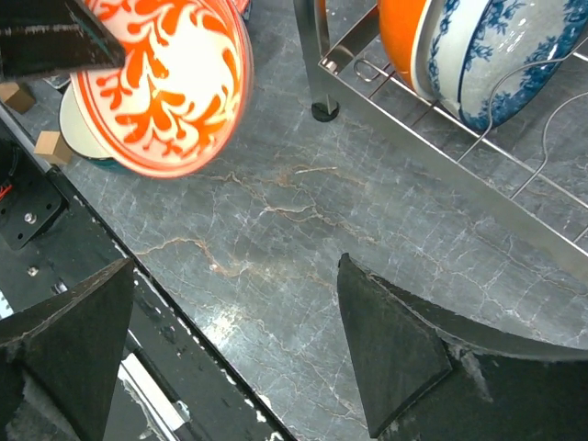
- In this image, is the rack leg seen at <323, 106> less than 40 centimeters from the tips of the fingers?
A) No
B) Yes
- B
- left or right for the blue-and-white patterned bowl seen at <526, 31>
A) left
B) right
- B
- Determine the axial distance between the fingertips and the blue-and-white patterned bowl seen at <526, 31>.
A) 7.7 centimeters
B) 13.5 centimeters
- B
